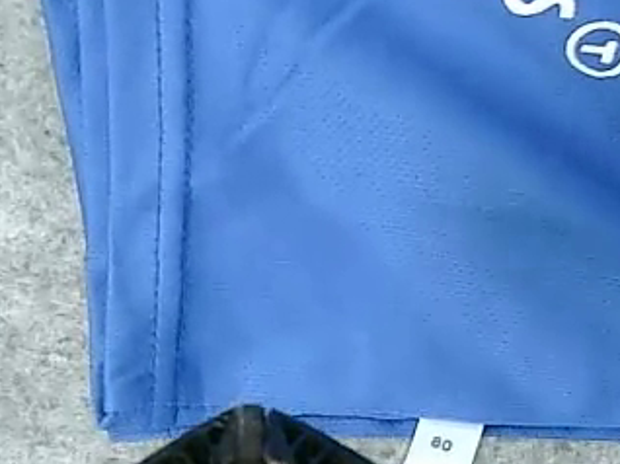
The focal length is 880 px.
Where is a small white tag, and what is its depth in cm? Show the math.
Location: (445, 445)
Opposite edges: (413, 441), (472, 460)
Size in pixels = √((472 − 413)² + (460 − 441)²) = 62 px
True size ≈ 1.5 cm
Depth = focal length × true size / size in pixels = 880 × 1.5 / 62 = 21.3 cm
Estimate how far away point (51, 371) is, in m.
0.207
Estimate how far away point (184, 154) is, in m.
0.188
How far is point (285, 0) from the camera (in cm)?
17.8
